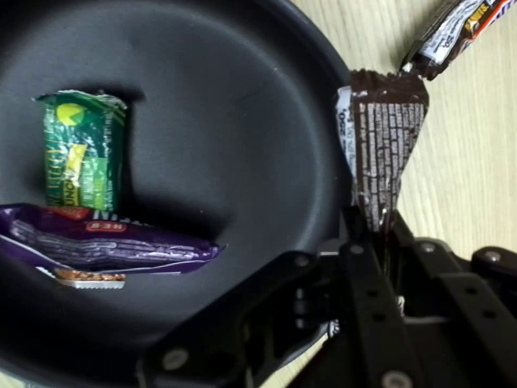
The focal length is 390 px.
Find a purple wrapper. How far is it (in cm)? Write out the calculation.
Pixel: (78, 238)
Opposite edges: (85, 270), (91, 209)
Size in pixels = sqrt((91 - 85)^2 + (270 - 209)^2) = 61 px
Real size ≈ 3.8 cm
Distance = focal length * real size / size in pixels = 390 * 3.8 / 61 = 24.3 cm
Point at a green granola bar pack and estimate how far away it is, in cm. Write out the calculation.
Pixel: (85, 116)
Opposite edges: (72, 206), (82, 92)
Size in pixels = sqrt((82 - 72)^2 + (206 - 92)^2) = 114 px
Real size ≈ 7.0 cm
Distance = focal length * real size / size in pixels = 390 * 7.0 / 114 = 23.9 cm
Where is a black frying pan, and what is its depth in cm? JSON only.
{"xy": [226, 70], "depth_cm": 25.1}
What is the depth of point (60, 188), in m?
0.242
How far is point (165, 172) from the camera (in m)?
0.271
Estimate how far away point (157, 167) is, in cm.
26.9
